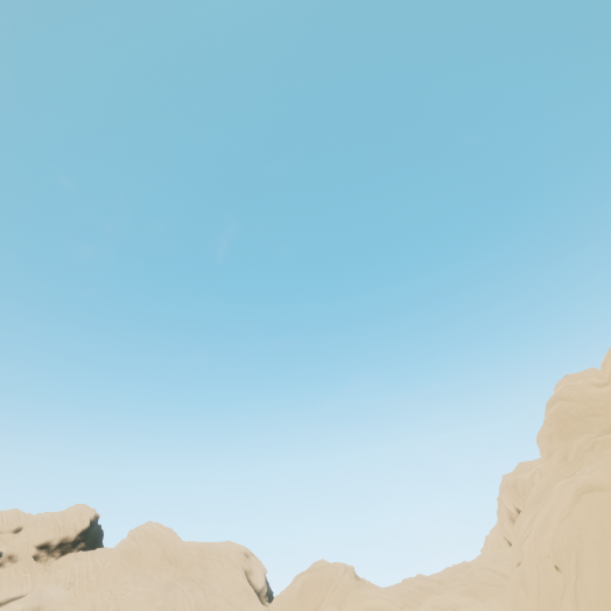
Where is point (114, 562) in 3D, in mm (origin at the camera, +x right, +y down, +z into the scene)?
(-40844, 54686, 80027)

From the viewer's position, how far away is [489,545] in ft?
117

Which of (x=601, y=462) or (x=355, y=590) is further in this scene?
(x=355, y=590)

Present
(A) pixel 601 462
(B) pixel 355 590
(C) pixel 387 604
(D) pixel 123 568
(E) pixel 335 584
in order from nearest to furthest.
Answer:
(A) pixel 601 462, (C) pixel 387 604, (B) pixel 355 590, (E) pixel 335 584, (D) pixel 123 568

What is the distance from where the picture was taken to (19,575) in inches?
3008

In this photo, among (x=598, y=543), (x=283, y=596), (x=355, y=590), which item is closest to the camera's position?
(x=598, y=543)

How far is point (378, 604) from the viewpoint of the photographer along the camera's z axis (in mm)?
20996

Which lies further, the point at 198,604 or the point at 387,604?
the point at 198,604

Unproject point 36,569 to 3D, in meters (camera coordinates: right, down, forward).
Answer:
(-56.64, 55.34, 78.52)

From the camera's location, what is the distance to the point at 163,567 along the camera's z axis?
8002cm

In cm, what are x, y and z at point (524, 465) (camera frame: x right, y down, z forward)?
(1921, 1409, 3369)

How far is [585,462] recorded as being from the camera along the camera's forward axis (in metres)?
20.7

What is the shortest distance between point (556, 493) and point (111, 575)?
305 ft

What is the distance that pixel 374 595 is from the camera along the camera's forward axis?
21.8 metres

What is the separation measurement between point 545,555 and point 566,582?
50.4 inches

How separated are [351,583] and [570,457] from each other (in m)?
15.5

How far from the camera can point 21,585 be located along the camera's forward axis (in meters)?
72.6

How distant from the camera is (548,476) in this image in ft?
73.1

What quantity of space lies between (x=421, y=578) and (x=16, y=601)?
8496 cm

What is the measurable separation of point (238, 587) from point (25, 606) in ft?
126

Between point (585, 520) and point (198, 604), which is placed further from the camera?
point (198, 604)

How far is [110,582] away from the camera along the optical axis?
7727cm

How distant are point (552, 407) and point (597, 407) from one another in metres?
2.46
